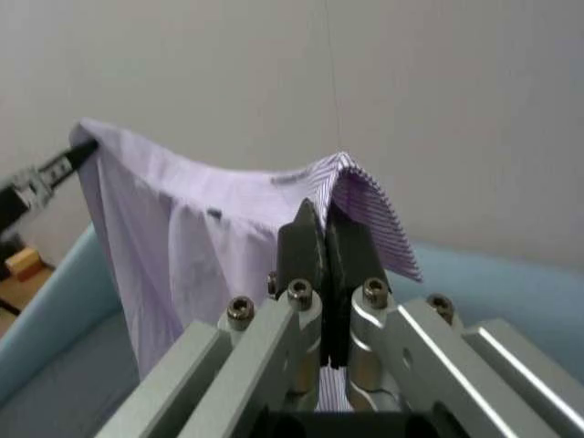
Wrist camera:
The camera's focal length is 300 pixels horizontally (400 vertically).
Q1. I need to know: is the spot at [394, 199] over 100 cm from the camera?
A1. No.

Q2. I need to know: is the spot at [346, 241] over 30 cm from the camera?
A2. No.

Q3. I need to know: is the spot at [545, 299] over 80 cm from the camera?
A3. No.

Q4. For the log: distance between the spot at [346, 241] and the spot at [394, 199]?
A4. Approximately 0.594 m.

